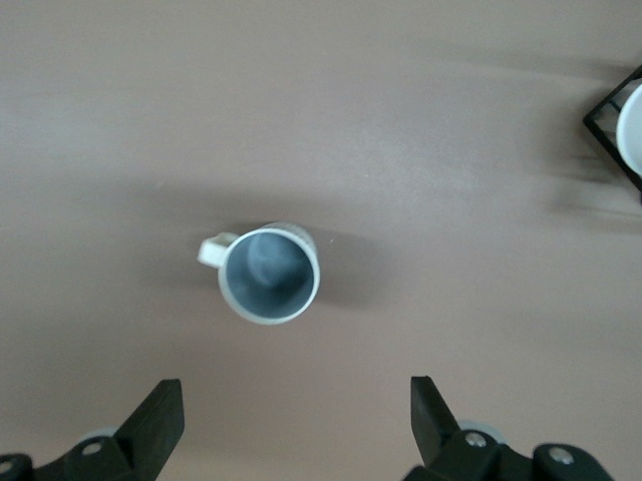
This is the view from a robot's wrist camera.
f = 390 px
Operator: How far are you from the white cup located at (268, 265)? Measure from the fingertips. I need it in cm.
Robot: 25.1 cm.
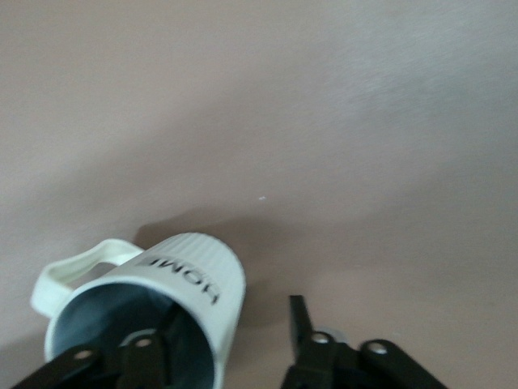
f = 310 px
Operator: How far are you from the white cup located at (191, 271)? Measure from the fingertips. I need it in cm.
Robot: 3.3 cm.
